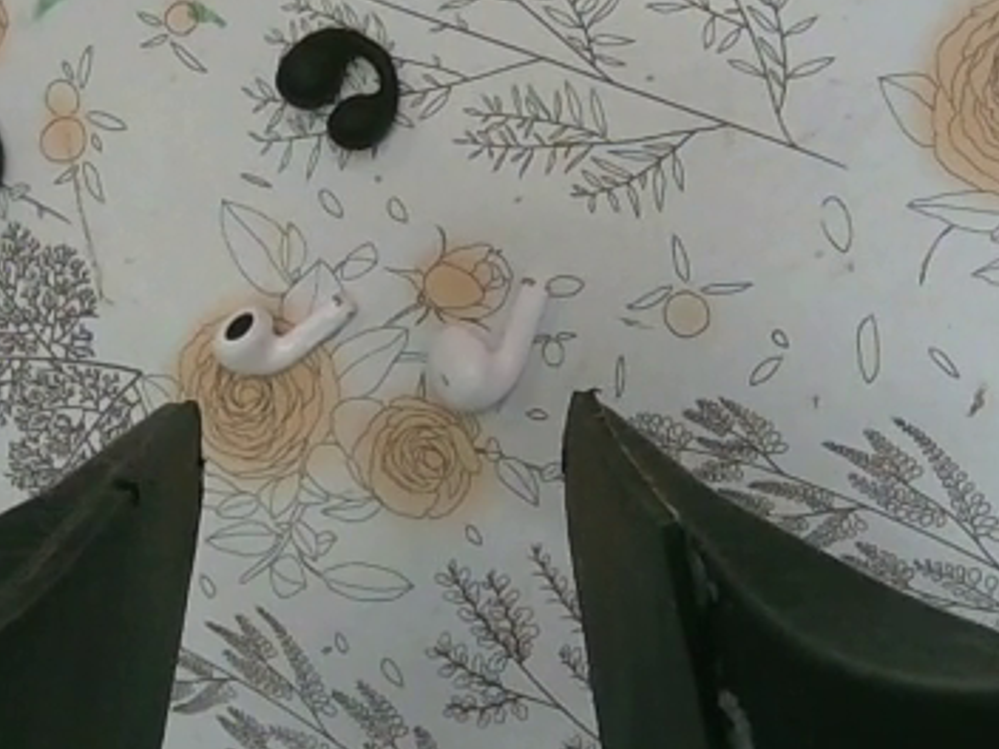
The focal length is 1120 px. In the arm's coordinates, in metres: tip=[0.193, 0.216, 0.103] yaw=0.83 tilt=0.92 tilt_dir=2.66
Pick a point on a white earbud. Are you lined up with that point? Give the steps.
White earbud: pixel (469, 373)
Going straight down, the gripper lands at: (520, 381)
Error right in the image ≈ -0.010 m
Error up in the image ≈ 0.002 m
Image right, in the arm's axes = (cos(yaw), sin(yaw)) = (cos(0.83), sin(0.83)) = (0.675, 0.738)
Image up, in the arm's axes = (-sin(yaw), cos(yaw)) = (-0.738, 0.675)
Move = error right × image right + error up × image up = -0.010 × (0.675, 0.738) + 0.002 × (-0.738, 0.675) = (-0.008, -0.006) m
New position = tip + move = (0.193, 0.216) + (-0.008, -0.006) = (0.185, 0.210) m
Length of the move = √((-0.008)² + (-0.006)²) = 0.010 m
Lined up (within 0.02 m)? 0.010 < 0.02, so yes
